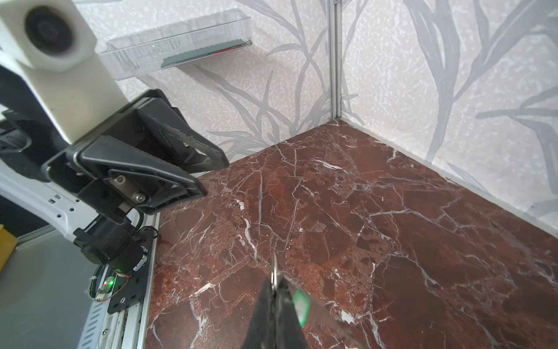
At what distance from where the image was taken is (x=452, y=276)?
1.050 feet

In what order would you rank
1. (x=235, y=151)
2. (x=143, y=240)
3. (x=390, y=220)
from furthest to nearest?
(x=235, y=151), (x=143, y=240), (x=390, y=220)

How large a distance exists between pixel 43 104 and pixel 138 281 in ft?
1.417

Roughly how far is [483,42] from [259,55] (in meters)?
0.529

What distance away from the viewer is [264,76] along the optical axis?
0.678m

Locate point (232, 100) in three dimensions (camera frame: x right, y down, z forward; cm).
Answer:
(-13.8, -24.4, 68.2)

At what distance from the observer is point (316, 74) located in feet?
2.407

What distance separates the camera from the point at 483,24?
1.150ft

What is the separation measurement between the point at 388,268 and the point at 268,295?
0.359 meters

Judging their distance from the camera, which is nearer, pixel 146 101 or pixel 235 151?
pixel 146 101

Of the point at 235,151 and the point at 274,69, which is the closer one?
the point at 274,69

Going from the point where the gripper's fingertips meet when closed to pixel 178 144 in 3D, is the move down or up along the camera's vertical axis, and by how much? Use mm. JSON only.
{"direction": "up", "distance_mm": 76}

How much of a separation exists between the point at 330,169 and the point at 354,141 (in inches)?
6.03

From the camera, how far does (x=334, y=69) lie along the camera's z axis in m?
0.727

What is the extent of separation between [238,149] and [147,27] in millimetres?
421

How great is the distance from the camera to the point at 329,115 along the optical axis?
841mm

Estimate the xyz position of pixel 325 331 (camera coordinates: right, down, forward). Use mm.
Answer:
(84, 227, 305)

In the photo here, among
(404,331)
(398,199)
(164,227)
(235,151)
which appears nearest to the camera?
(404,331)

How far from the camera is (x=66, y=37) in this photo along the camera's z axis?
111 millimetres

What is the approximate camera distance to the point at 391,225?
0.407 meters

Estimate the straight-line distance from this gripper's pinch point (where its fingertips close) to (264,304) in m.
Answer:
0.020

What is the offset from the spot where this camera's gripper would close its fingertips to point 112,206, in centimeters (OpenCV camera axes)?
(-13.0, -2.7, 6.7)

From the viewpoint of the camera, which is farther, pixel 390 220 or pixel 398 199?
pixel 398 199

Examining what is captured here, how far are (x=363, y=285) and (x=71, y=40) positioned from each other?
0.434 m

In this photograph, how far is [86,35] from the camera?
118 mm

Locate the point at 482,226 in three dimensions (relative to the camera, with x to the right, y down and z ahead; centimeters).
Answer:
(39.3, 8.8, 36.5)

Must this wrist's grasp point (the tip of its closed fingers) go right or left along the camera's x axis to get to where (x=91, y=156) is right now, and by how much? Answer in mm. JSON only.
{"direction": "left", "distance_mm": 113}
